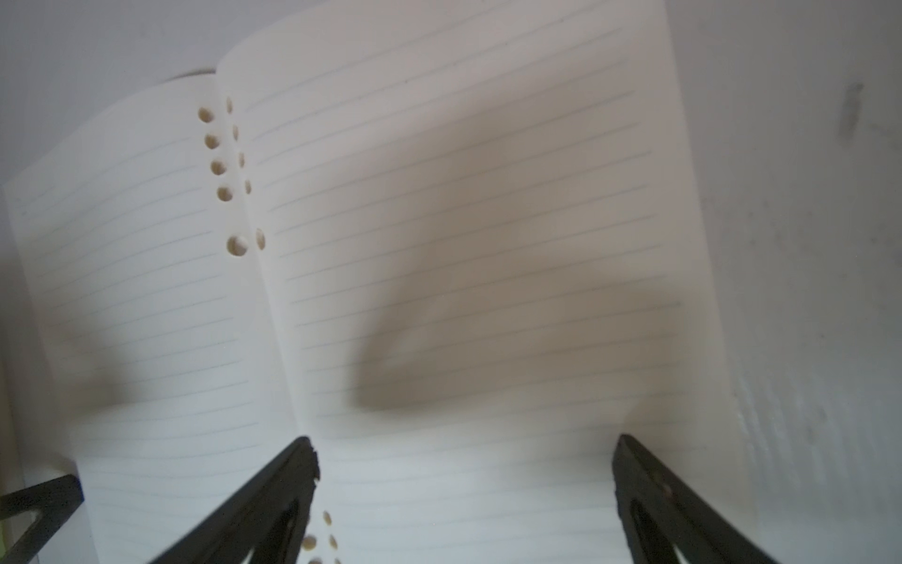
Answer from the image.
Would shifting the gripper slightly rightward, as seen by the camera, bring it nearer to the lined page located at x=155, y=320? Answer: no
If you stuck a marker halfway between the lined page located at x=155, y=320 and the notebook located at x=368, y=241, which side of the marker would the lined page located at x=155, y=320 be on, right or left? Answer: left
